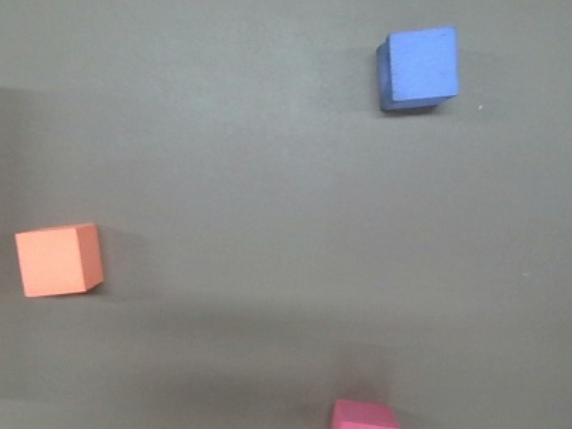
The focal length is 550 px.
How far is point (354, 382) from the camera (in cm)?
60.1
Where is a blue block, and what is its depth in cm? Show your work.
Position in the image: (416, 60)
Endpoints: (377, 72), (455, 65)
Size in the image = √((455 − 377)² + (72 − 65)²) = 78 px
Physical size ≈ 7.1 cm
Depth = focal length × physical size / size in the image = 550 × 7.1 / 78 = 50.1 cm
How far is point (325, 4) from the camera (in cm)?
53.2
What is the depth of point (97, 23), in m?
0.540
